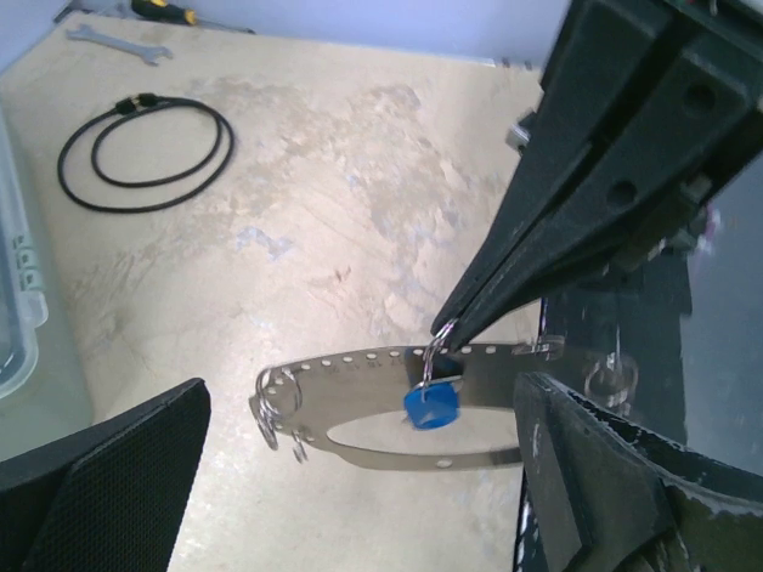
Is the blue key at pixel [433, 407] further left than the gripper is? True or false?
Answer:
False
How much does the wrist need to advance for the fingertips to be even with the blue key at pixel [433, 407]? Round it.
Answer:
Approx. 2 cm
